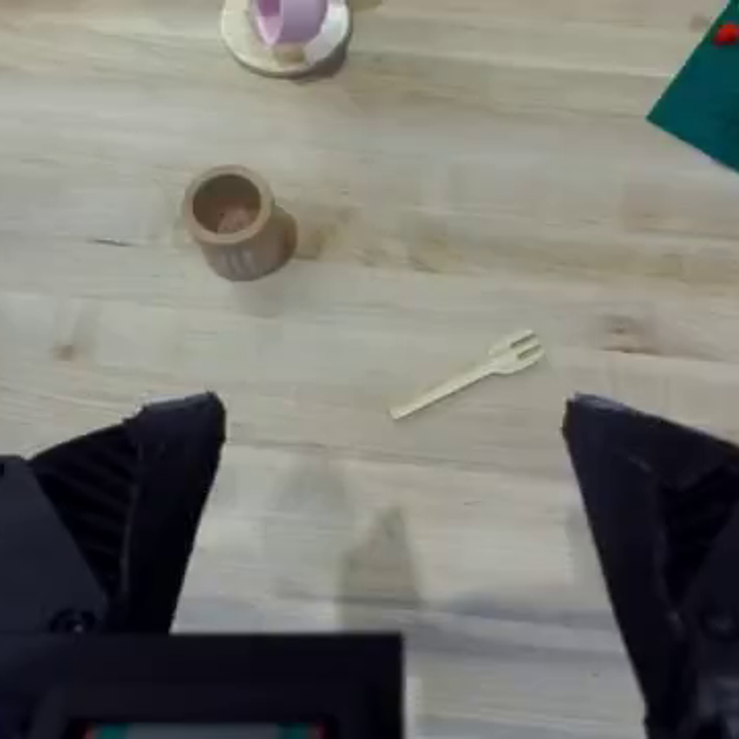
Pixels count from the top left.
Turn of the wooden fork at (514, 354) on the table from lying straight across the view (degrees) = 28
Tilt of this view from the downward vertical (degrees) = 18
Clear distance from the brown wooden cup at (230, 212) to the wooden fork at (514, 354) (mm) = 122
